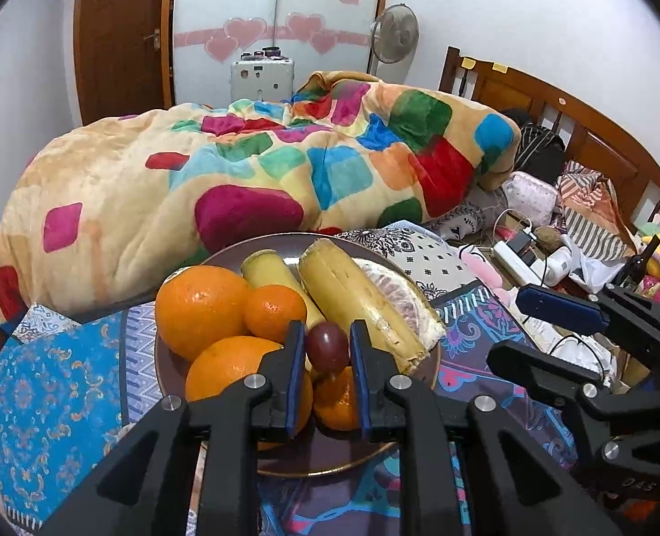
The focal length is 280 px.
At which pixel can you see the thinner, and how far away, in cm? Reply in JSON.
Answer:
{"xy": [270, 272], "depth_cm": 19.0}

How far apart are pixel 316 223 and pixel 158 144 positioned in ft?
1.376

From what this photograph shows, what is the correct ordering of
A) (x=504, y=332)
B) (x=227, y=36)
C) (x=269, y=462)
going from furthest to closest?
(x=227, y=36), (x=504, y=332), (x=269, y=462)

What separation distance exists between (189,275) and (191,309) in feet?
0.074

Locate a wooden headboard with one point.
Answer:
[554,103]

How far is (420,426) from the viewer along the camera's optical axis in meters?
0.059

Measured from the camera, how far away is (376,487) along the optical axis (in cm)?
12.0

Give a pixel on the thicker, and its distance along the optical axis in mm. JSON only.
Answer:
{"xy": [351, 297], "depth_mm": 157}

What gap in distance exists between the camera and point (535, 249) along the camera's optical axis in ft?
2.143

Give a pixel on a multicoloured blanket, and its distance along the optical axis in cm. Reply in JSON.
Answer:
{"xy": [256, 180], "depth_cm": 40.5}

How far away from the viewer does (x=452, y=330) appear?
0.671 feet

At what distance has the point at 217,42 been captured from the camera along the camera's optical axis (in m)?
1.219

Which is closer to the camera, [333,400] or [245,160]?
[333,400]

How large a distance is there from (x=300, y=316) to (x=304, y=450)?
0.076 m

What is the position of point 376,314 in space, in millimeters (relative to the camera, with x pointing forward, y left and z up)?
(149, -25, -26)

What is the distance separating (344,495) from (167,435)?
11.9cm

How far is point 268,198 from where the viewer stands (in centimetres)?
35.9

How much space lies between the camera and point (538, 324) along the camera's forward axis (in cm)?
43.7

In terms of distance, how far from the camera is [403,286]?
0.618 feet

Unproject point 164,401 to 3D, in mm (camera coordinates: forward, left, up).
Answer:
(63, 48, -39)

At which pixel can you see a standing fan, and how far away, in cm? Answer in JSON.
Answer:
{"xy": [394, 29], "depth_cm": 113.0}

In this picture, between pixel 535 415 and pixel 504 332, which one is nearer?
pixel 535 415

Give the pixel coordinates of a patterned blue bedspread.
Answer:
(53, 388)
